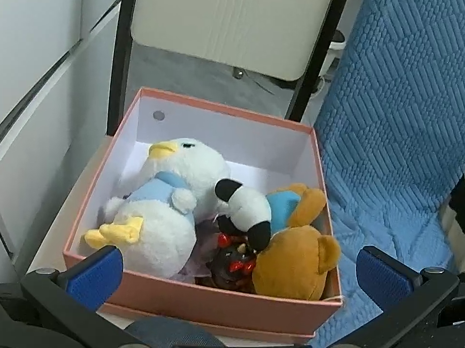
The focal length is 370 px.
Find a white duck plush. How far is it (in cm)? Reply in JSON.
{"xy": [150, 223], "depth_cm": 41.5}
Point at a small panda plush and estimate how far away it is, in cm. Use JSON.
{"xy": [244, 210], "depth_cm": 44.7}
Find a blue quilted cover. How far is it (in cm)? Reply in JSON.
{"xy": [446, 27], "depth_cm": 52.5}
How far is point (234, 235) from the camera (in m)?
0.466
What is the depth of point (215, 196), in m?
0.500
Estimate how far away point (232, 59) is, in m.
0.625
